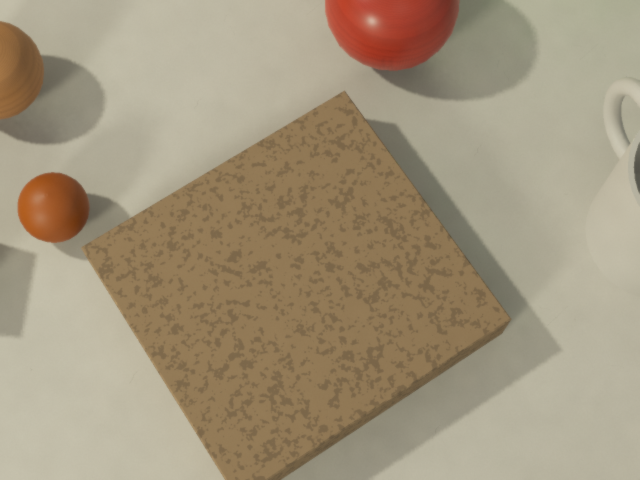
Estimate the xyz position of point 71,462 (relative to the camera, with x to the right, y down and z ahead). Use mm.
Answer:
(-135, 121, 629)

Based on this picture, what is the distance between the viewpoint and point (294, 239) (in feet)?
2.084

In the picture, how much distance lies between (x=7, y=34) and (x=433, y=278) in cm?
27.5

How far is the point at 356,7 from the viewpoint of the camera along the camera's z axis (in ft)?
2.129

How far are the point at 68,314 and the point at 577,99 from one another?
0.327m

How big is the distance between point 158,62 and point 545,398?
30.3 centimetres

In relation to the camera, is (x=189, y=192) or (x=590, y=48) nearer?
(x=189, y=192)

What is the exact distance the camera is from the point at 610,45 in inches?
28.06

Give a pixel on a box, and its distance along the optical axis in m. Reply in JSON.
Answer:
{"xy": [295, 292], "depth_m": 0.626}

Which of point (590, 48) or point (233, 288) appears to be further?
point (590, 48)

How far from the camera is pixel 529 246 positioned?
67.1 cm

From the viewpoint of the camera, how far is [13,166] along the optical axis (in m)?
0.684

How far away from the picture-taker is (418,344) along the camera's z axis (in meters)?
0.617

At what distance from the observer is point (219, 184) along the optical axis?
25.39 inches

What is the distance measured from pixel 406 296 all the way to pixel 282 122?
0.140 m

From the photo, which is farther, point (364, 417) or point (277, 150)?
point (277, 150)

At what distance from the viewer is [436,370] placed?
0.620 metres

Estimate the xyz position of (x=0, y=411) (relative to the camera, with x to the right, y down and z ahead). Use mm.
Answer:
(-176, 94, 638)
